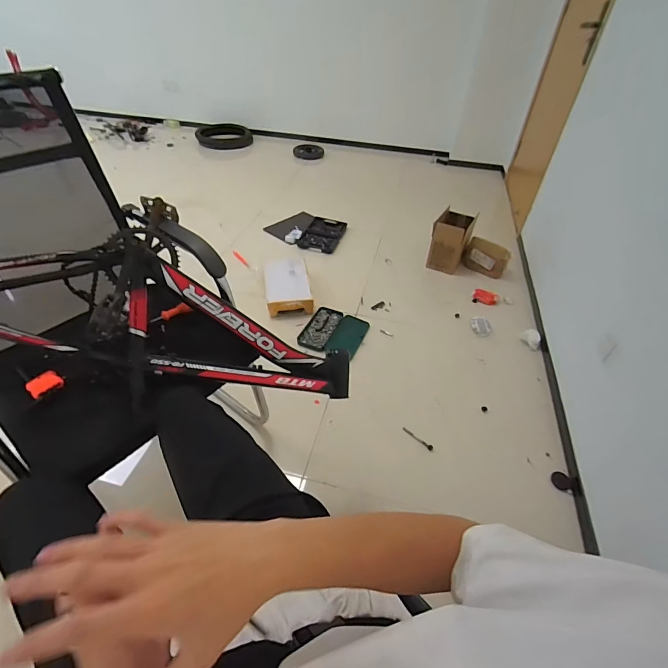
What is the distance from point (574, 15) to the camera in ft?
6.13

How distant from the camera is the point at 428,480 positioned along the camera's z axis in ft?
3.86

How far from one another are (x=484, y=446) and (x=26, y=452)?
119.7cm

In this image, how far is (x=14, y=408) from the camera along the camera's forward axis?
2.381ft

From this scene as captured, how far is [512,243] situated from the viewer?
210.1 cm

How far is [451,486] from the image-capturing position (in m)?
1.17

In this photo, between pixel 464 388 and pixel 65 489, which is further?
pixel 464 388

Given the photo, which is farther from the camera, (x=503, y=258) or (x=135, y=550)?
(x=503, y=258)

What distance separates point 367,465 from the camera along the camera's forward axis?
1.19 metres

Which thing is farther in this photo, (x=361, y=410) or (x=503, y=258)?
(x=503, y=258)

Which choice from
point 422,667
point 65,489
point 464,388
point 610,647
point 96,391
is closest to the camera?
point 610,647

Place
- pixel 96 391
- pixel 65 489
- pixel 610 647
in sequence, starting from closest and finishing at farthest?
pixel 610 647 < pixel 65 489 < pixel 96 391

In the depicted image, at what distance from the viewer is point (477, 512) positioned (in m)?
1.14

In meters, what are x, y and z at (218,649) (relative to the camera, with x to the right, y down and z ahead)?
(-0.084, 0.229, 0.276)

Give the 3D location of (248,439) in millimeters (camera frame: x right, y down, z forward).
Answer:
(-156, 193, 693)

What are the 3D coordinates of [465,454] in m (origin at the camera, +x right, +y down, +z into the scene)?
(0.425, 0.389, 1.231)

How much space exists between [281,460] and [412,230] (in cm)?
159.2

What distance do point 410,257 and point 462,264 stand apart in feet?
0.86

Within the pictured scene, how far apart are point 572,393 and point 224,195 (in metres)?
2.41

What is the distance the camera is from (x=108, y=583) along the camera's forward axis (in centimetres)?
26.4

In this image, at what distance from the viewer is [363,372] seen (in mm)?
1397

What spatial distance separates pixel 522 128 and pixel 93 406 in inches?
108.70

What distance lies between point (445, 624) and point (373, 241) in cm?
200.0
